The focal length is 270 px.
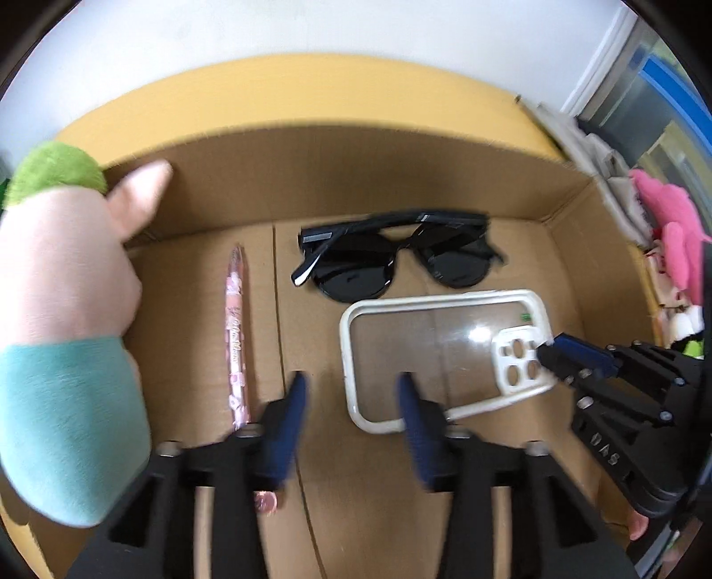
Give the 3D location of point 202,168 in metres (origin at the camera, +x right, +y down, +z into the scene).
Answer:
(-0.082, -0.075, 0.118)

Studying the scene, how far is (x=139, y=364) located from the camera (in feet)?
0.425

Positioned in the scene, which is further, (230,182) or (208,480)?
(230,182)

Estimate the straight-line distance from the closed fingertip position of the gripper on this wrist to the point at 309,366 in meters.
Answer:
0.029

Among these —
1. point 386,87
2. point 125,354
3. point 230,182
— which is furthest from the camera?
point 386,87

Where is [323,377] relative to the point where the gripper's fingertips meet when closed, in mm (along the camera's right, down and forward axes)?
(-16, 5, 16)

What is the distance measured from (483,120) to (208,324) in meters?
0.439

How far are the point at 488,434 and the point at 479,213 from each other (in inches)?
5.90

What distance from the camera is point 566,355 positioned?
13.4 centimetres

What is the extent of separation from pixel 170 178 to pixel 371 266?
134 millimetres

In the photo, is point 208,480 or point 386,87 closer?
point 208,480

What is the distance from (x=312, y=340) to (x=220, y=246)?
0.089m

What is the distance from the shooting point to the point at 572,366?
12.3 cm

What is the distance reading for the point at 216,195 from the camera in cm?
14.0

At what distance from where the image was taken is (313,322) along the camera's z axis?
157mm

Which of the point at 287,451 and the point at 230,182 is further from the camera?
the point at 230,182

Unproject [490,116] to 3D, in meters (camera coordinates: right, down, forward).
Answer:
(0.225, -0.308, 0.321)

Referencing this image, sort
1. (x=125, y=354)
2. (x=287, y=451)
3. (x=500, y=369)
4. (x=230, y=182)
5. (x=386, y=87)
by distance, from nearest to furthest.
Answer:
(x=287, y=451) < (x=125, y=354) < (x=230, y=182) < (x=500, y=369) < (x=386, y=87)

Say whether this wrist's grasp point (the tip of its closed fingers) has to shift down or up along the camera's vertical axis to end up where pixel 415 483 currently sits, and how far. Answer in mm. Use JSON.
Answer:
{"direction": "down", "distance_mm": 68}

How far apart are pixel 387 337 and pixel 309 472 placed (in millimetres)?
90

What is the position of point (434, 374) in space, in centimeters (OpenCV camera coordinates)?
(5.0, 4.1, 15.5)

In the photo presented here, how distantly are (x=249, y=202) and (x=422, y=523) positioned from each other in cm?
22.4

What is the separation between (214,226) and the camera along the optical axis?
0.539 ft

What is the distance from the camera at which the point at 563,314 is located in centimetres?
18.7

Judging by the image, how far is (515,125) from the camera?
329mm

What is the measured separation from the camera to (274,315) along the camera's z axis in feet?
0.507

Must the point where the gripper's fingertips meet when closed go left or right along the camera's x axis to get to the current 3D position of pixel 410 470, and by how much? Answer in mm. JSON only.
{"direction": "right", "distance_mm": 34}
